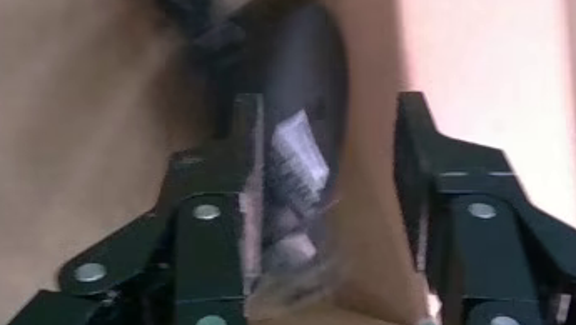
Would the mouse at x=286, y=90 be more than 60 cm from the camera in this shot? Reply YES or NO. NO.
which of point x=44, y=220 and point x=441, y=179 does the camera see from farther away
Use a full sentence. Between point x=441, y=179 and point x=44, y=220, the one that lies farther from the camera is point x=44, y=220.
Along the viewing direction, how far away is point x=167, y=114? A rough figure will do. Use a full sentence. Point x=167, y=114 is at a depth of 27 cm.
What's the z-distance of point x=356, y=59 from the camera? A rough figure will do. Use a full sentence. The camera is separated from point x=356, y=59 by 28 cm.
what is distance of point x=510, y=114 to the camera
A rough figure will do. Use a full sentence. Relative to the camera, point x=510, y=114 sits at a depth of 34 cm.
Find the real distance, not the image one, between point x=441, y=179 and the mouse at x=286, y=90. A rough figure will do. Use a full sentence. As the crow flies, point x=441, y=179 to the mouse at x=286, y=90 is 13 cm.
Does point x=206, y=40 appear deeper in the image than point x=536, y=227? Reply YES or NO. YES.
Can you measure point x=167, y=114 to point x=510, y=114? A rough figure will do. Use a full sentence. The Euclidean distance from point x=167, y=114 to point x=510, y=114 measures 16 cm.
